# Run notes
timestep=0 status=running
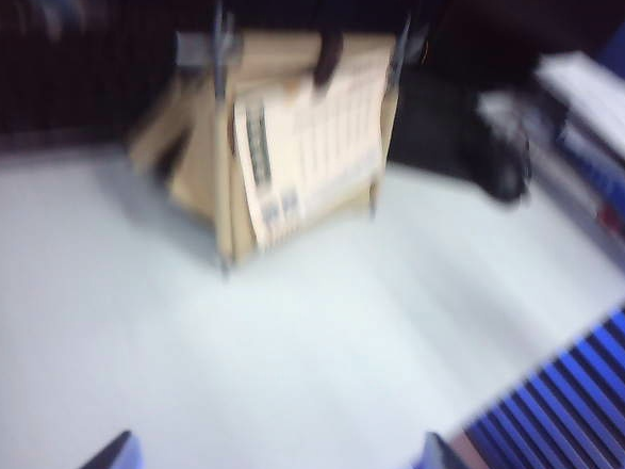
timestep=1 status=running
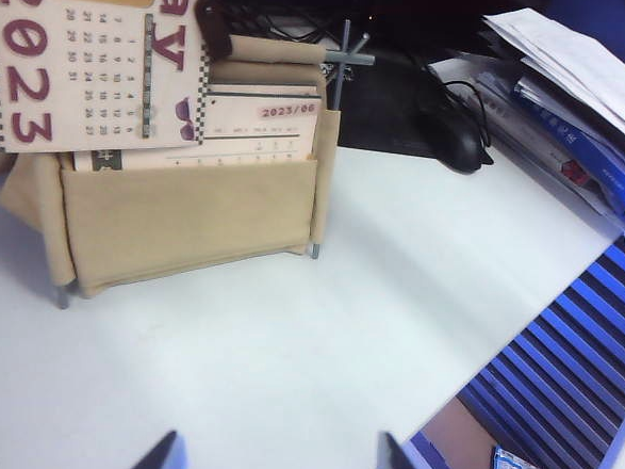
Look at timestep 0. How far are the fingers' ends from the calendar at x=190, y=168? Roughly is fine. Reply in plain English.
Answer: 10 in away.
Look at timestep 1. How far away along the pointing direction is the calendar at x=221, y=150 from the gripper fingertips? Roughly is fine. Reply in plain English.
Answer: The calendar at x=221, y=150 is 10 in ahead.
